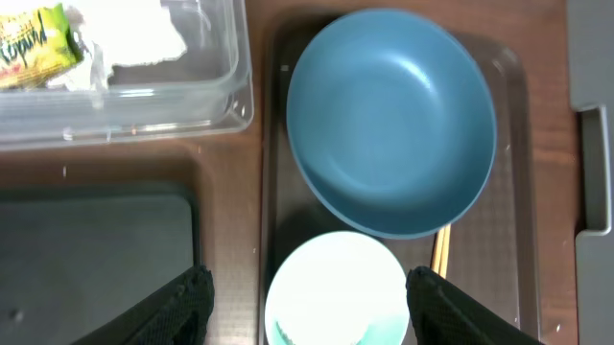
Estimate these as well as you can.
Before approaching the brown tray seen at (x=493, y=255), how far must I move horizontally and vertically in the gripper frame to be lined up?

right 20.2 cm / down 15.9 cm

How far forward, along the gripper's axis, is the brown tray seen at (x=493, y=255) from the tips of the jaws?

19.5 cm

